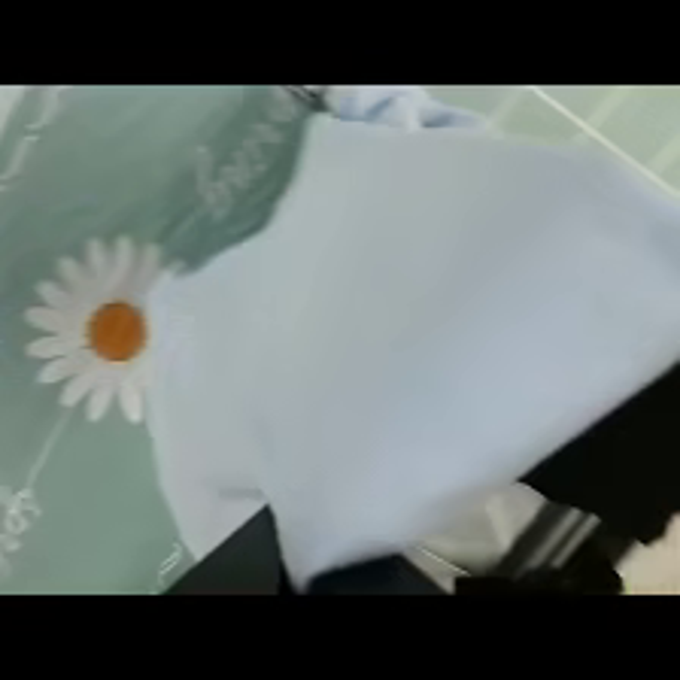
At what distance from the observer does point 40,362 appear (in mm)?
480

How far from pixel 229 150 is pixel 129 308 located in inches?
4.90

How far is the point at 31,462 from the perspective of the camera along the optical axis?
49.5 cm

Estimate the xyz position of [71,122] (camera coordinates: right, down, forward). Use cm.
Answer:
(-14.5, -16.6, 45.3)

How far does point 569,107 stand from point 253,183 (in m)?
0.212

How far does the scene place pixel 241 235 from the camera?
0.463m

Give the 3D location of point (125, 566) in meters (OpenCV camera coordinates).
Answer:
(-0.123, 0.138, 0.508)

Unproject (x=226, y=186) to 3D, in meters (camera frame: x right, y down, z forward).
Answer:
(-0.046, -0.126, 0.458)

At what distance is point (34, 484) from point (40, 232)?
17.6cm

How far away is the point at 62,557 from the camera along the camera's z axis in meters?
0.505

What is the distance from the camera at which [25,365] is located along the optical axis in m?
0.487

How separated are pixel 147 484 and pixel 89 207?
0.194 meters

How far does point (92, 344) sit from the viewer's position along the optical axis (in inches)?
18.77

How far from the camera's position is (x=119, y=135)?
0.455 metres

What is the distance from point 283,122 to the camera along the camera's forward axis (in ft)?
1.479

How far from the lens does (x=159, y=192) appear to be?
460 mm

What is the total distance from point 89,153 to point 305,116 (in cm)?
14.3

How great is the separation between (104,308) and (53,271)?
0.143 feet
